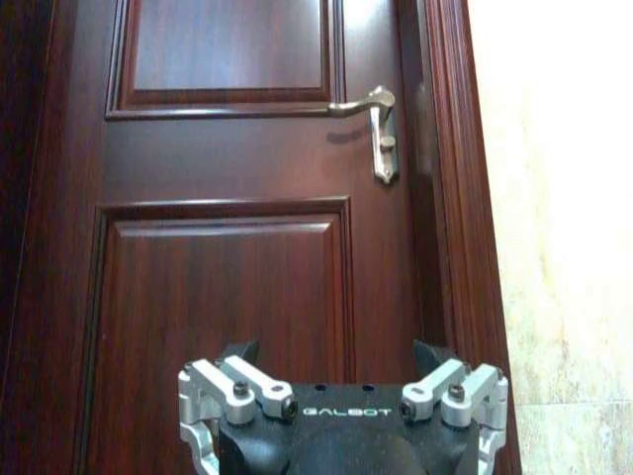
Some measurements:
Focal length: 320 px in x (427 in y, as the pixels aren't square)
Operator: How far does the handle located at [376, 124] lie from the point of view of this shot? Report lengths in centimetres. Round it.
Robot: 59 centimetres.
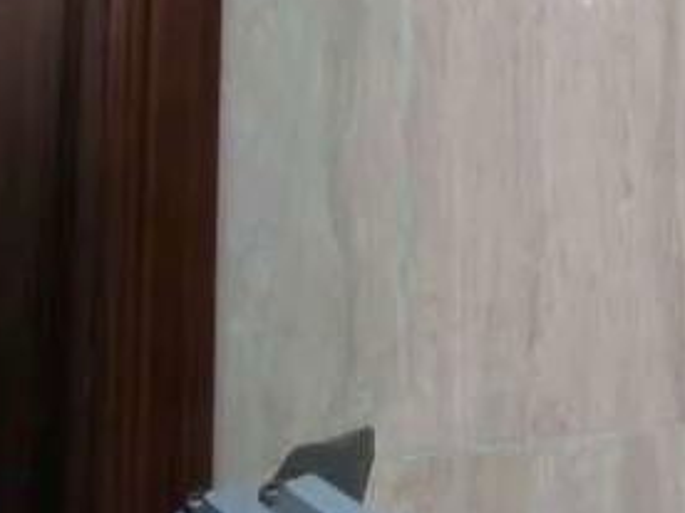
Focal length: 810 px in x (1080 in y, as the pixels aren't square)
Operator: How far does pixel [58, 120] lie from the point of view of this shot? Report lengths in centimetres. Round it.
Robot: 58 centimetres.
